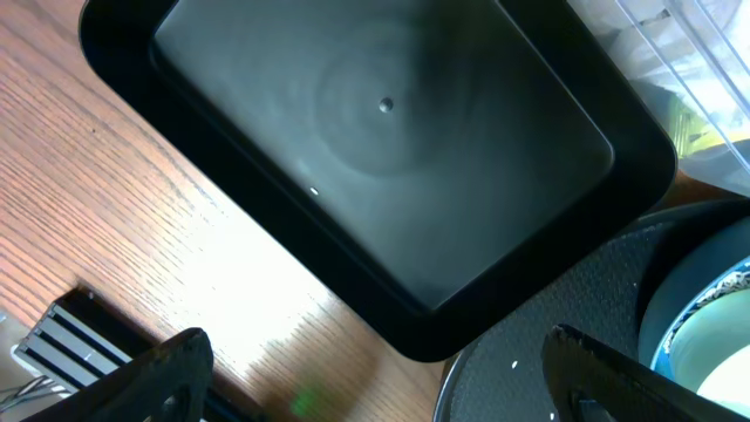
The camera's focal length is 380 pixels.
Q1. What about the shallow black tray seen at (481, 156), within 9 cm of the jaw tips?
A1. Nope

